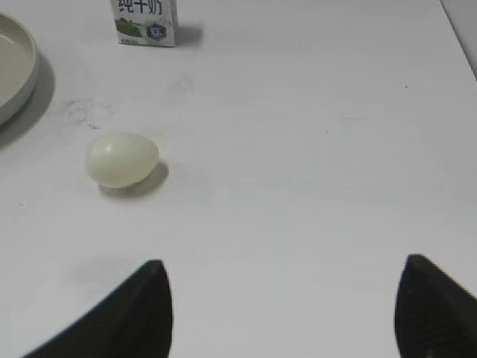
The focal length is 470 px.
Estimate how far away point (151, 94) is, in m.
0.491
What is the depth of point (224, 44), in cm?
54.4
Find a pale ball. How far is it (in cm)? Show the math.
Position in the image: (122, 160)
Edge pixels: (122, 133), (122, 187)
Span in the image = 187 - 133 = 54 px
Actual span ≈ 4.4 cm
Distance = focal length × actual span / span in the image = 470 × 4.4 / 54 = 38.3 cm
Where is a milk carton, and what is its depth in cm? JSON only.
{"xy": [141, 13], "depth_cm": 50.9}
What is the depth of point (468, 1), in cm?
56.2
